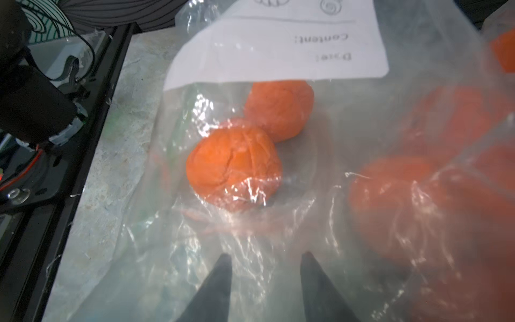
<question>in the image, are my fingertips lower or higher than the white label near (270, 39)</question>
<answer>Lower</answer>
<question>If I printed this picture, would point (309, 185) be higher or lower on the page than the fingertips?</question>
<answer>Higher</answer>
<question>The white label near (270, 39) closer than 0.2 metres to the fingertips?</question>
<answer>Yes</answer>
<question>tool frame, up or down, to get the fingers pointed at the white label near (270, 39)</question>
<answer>Up</answer>
